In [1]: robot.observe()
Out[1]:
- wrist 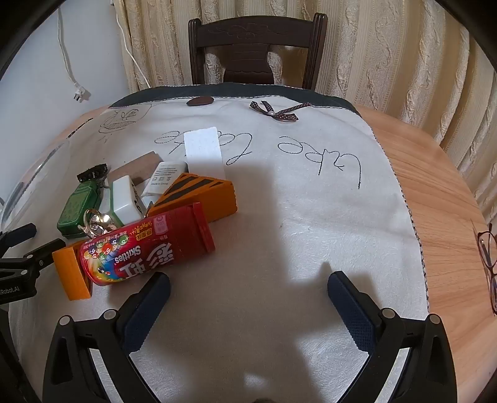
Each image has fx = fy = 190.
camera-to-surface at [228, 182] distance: 0.118 metres
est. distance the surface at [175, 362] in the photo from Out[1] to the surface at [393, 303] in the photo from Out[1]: 0.144 metres
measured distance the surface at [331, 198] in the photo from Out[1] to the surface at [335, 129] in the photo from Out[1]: 0.135 metres
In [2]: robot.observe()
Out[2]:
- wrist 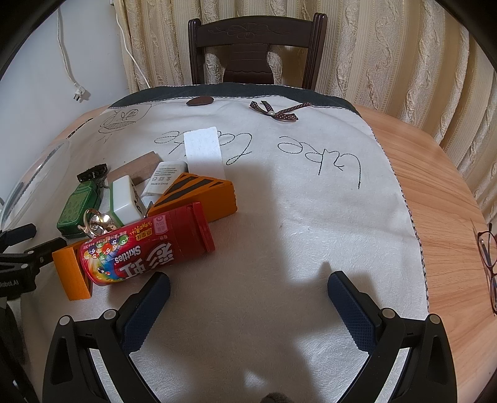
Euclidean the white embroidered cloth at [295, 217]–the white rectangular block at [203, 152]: 0.089 metres
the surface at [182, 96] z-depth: 0.317 metres
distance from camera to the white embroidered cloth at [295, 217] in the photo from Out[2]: 0.137 metres
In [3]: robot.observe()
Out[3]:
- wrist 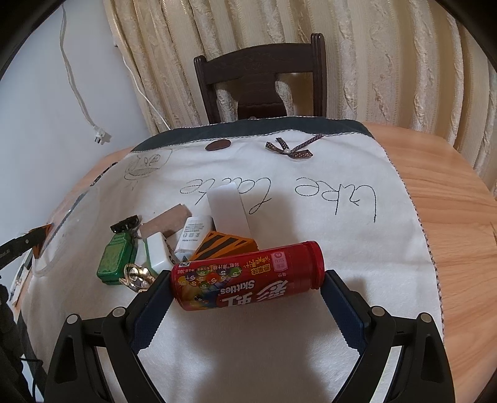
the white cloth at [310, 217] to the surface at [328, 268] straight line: 0.057 metres
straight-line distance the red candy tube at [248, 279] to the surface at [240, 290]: 0.007 metres
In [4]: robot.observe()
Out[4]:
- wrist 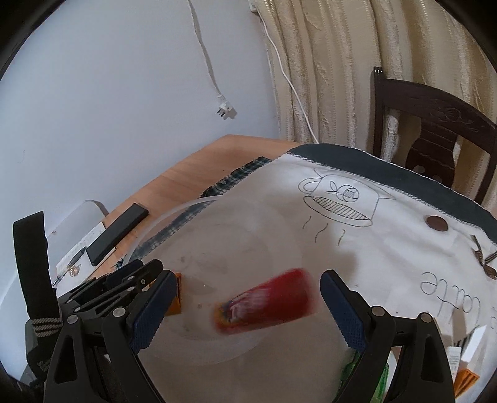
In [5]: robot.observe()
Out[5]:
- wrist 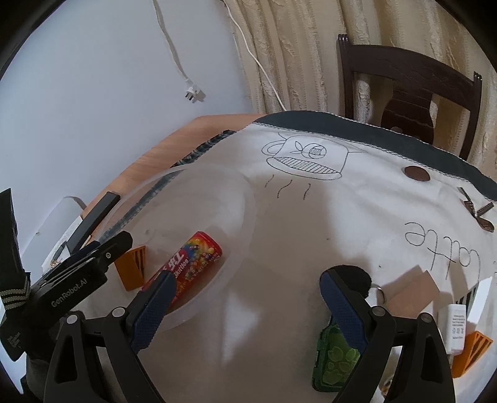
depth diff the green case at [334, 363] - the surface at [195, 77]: -0.411 metres
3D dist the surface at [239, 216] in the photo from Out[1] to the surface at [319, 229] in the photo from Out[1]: 0.059 metres
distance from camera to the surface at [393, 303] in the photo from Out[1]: 0.094 metres
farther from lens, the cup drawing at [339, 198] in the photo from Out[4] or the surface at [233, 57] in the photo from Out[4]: The surface at [233, 57] in the photo from Out[4]
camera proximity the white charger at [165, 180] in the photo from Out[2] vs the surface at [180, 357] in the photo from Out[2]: The surface at [180, 357] in the photo from Out[2]
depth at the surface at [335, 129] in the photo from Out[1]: 0.221 metres
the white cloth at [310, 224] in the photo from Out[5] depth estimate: 0.187 metres
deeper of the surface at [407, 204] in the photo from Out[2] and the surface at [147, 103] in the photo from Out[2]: The surface at [147, 103] in the photo from Out[2]
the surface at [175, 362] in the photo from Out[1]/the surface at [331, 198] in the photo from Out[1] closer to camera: The surface at [175, 362] in the photo from Out[1]
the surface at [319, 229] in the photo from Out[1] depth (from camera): 0.130 metres
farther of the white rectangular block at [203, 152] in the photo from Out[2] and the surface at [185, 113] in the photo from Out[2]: The surface at [185, 113] in the photo from Out[2]
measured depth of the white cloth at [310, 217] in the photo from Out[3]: 0.177 metres
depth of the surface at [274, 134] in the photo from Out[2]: 0.206 metres
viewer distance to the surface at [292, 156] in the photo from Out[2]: 0.182 metres
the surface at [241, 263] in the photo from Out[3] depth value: 0.102 metres
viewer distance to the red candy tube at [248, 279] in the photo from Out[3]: 0.098 metres
